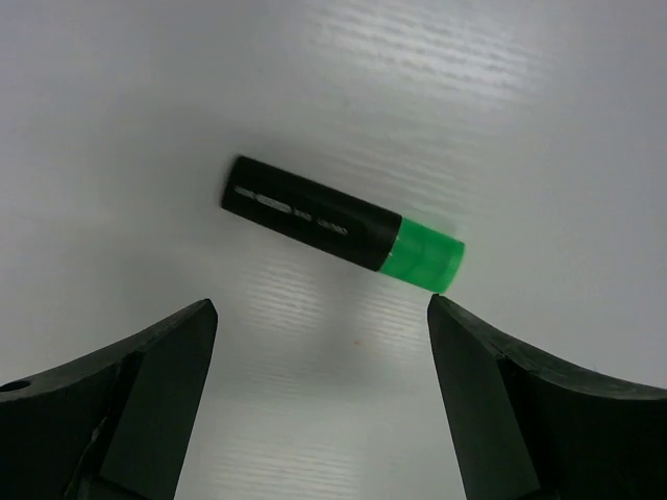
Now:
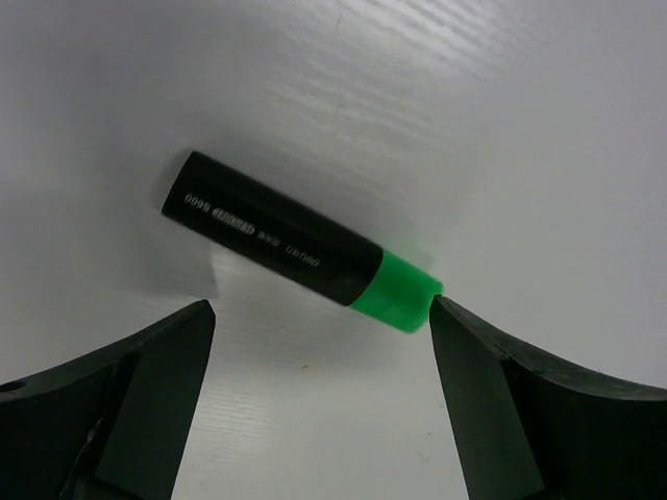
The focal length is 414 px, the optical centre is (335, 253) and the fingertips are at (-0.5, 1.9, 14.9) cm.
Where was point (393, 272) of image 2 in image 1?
[413, 236]
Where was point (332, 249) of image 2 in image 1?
[356, 218]
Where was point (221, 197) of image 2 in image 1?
[262, 186]
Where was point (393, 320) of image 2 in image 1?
[420, 280]
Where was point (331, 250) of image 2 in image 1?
[355, 219]
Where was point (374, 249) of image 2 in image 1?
[392, 216]
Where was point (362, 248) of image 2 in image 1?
[381, 216]
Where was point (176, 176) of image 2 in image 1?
[228, 176]
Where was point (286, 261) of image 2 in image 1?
[319, 233]
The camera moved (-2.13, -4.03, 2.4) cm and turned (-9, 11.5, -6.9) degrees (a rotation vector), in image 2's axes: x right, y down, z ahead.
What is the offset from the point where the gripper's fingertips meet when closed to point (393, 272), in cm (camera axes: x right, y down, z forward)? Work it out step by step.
Same point in image 1: (413, 236)
Lens distortion: small
Corrected for the turn = (413, 236) rotated by (9, -11.5, 6.9) degrees = (335, 175)
Parallax in y = 175 - 272 = -97 px
Pixels from centre = 175 - 253 = -78 px
Depth = (focal length × move down - pixels from centre × move ahead) / parallax = (414 × (-4.03) - (-78) × 2.4) / (-97) = (-1668.42 - (-187.2)) / (-97) = -1481.22 / (-97) = 15.3 cm
Right of the camera = (x - centre x) × depth / focal length = (393 - 335) × 15.3 / 414 = 2.1 cm
Down from the camera = (y - centre y) × depth / focal length = (272 - 253) × 15.3 / 414 = 0.7 cm
Offset = (right, down, depth) - fingertips = (2.1, 0.7, 15.3) - (-0.5, 1.9, 14.9) = (2.6, -1.2, 0.4) cm
Would closing now pinch that exact spot? maybe
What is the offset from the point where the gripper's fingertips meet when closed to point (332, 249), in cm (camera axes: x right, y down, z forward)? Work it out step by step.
Same point in image 1: (356, 218)
Lens distortion: small
Corrected for the turn = (356, 218) rotated by (9, -11.5, 6.9) degrees = (280, 148)
Parallax in y = 148 - 249 = -101 px
Pixels from centre = 148 - 253 = -105 px
Depth = (focal length × move down - pixels from centre × move ahead) / parallax = (414 × (-4.03) - (-105) × 2.4) / (-101) = (-1668.42 - (-252)) / (-101) = -1416.42 / (-101) = 14.0 cm
Right of the camera = (x - centre x) × depth / focal length = (332 - 335) × 14.0 / 414 = -0.1 cm
Down from the camera = (y - centre y) × depth / focal length = (249 - 253) × 14.0 / 414 = -0.1 cm
Offset = (right, down, depth) - fingertips = (-0.1, -0.1, 14.0) - (-0.5, 1.9, 14.9) = (0.4, -2.0, -0.9) cm
Would closing now pinch that exact spot? no
